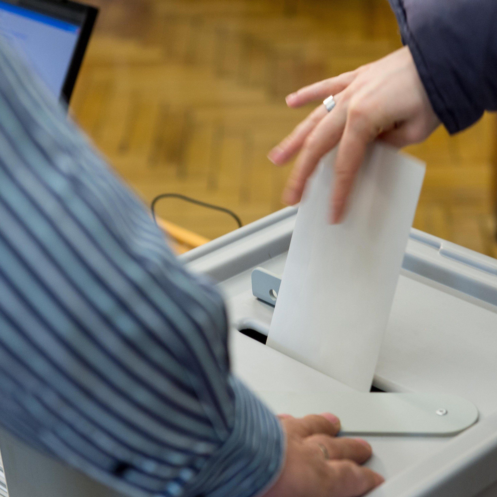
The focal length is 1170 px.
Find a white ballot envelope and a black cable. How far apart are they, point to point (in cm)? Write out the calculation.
White ballot envelope: at (347, 267), depth: about 110.2 cm
Black cable: at (193, 202), depth: about 175.2 cm
Gap across the image: about 24.1 cm
Depth gap = 175.2 - 110.2 = 65.0 cm
Total distance = sqrt(gap across the image^2 + depth gap^2) = sqrt(24.1^2 + 65.0^2) = 69.3 cm
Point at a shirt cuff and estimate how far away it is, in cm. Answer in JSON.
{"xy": [236, 462], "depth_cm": 84.4}
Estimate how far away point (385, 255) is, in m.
1.084
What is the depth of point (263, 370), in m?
1.107
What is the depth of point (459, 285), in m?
1.260
